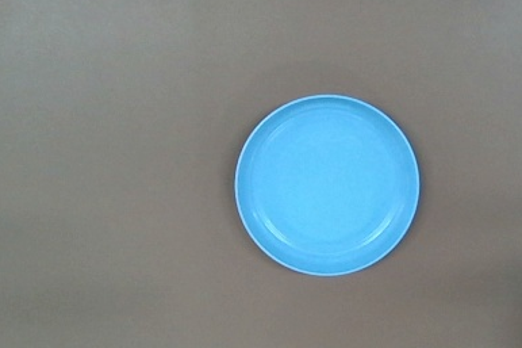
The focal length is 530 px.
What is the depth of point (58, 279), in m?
0.611
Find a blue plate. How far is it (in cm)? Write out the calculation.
Position in the image: (326, 174)
Edges: (235, 185), (418, 185)
Span in the image = 418 - 235 = 183 px
Physical span ≈ 19.9 cm
Distance = focal length × physical span / span in the image = 530 × 19.9 / 183 = 57.6 cm
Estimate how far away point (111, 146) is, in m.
0.576
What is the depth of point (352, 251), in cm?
59.6
